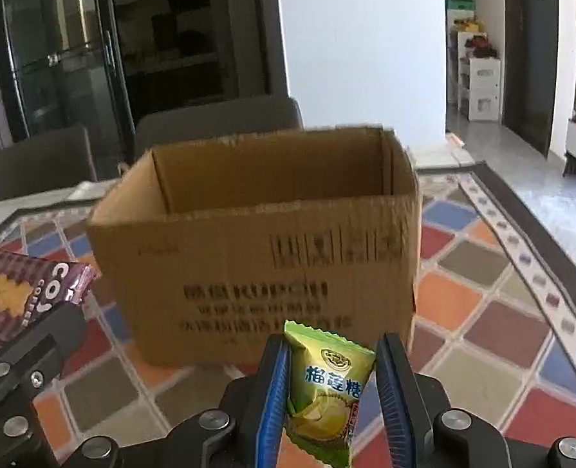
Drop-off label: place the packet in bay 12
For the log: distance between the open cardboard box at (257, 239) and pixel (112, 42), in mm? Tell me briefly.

Roughly 1624 millimetres.

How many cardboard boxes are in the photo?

One

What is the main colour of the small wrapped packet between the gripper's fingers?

Green and yellow

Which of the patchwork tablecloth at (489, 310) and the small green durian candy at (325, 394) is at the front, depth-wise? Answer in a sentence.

The small green durian candy is nearer the lens.

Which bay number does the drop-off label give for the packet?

Bay 12

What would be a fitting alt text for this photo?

A robot gripper holds a small shiny packet in front of an open cardboard box on a multicoloured checked surface.

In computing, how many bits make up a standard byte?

Eight bits

